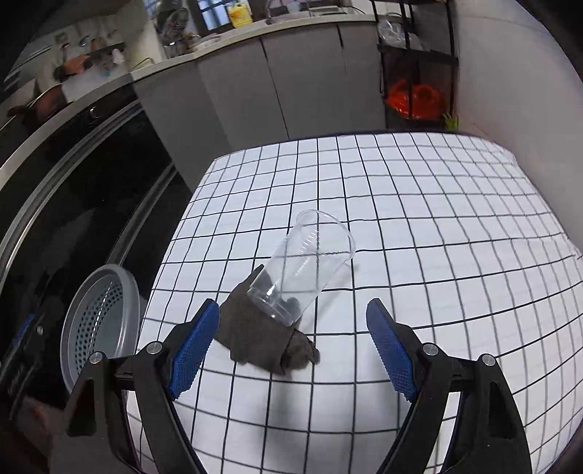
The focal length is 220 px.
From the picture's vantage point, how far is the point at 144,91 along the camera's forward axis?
51.0cm

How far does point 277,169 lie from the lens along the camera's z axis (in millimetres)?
391

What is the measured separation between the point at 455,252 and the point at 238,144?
1259 mm

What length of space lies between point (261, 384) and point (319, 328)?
78mm

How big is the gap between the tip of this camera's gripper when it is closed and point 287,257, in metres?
0.063

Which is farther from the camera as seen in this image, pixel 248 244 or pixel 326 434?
pixel 248 244

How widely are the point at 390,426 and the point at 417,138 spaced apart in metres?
0.471

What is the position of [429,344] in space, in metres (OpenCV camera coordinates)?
(0.054, 0.038, 0.070)

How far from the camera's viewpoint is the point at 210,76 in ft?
2.752

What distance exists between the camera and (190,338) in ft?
0.256

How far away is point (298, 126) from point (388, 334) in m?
1.207

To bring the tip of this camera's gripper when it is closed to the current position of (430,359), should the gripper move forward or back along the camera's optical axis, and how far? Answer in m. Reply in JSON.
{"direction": "back", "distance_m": 0.067}

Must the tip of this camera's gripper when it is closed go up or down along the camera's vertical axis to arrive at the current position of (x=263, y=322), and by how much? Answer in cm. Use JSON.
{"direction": "down", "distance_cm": 2.9}

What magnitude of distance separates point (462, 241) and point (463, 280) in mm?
57

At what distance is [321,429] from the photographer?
14.4cm

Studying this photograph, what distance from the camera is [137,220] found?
0.574m

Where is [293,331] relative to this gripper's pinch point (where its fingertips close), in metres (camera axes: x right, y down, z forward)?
(-0.001, 0.038, 0.064)

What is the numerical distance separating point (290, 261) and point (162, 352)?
129 millimetres

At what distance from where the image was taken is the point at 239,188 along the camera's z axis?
38.3cm

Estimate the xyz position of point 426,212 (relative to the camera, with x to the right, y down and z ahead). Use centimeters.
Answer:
(18.0, -4.9, 25.9)

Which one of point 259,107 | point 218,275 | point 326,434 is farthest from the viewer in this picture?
point 259,107

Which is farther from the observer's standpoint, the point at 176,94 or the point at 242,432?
the point at 176,94

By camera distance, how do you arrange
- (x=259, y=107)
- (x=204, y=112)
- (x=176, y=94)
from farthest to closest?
(x=259, y=107), (x=204, y=112), (x=176, y=94)

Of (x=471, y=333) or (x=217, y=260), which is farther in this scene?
(x=217, y=260)

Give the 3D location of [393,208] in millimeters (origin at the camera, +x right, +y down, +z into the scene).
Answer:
(136, -55, 276)

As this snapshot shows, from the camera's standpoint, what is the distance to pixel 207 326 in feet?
0.311

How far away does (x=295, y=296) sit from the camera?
0.178 metres
